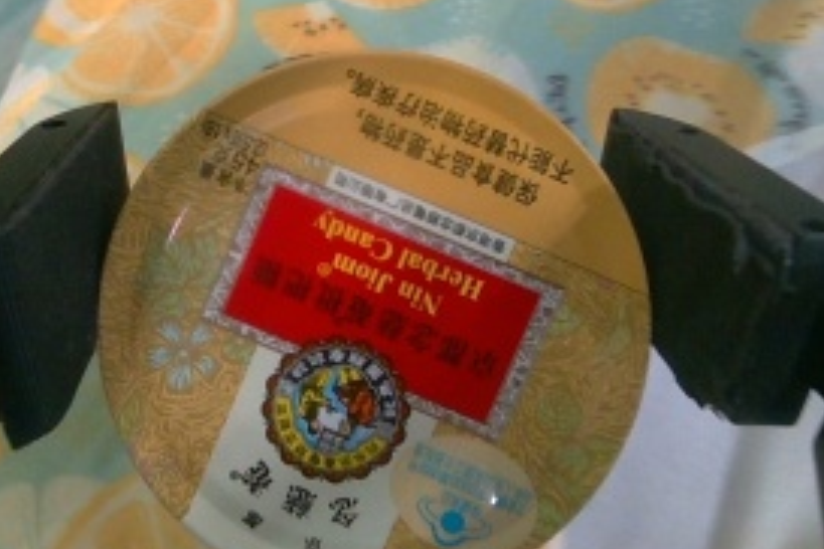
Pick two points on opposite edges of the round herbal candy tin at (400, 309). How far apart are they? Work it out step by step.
Physical size ≈ 6.3 cm
Opposite edges: (101, 309), (647, 309)
Apparent size = 647 − 101 = 546 px
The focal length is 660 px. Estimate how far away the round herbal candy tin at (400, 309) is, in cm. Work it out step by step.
Distance = focal length × physical size ÷ apparent size = 660 × 6.3 ÷ 546 = 7.6 cm
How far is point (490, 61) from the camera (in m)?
0.175
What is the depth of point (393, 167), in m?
0.076
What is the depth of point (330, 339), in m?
0.075
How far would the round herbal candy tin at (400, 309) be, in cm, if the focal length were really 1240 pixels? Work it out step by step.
Distance = focal length × physical size ÷ apparent size = 1240 × 6.3 ÷ 546 = 14.3 cm
